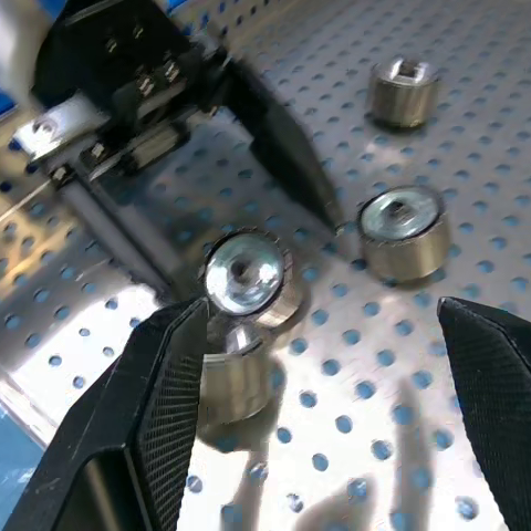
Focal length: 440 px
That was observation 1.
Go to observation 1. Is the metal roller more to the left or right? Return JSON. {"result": "right"}
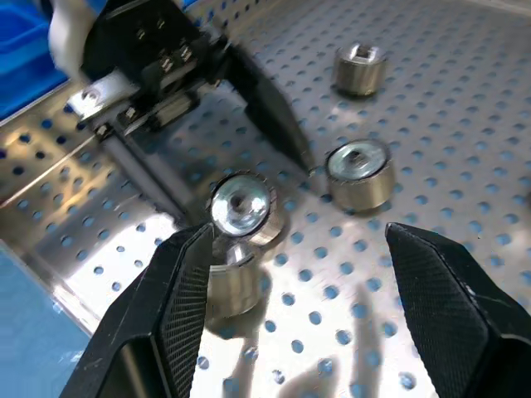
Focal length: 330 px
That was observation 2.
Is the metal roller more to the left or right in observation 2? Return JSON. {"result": "right"}
